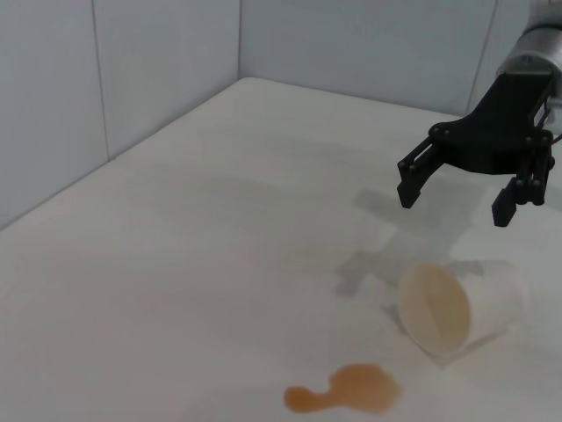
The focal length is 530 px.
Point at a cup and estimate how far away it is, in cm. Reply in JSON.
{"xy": [457, 308], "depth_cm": 40.3}
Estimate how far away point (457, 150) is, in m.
0.429
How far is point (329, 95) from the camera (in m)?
0.934
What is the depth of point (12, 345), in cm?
39.3
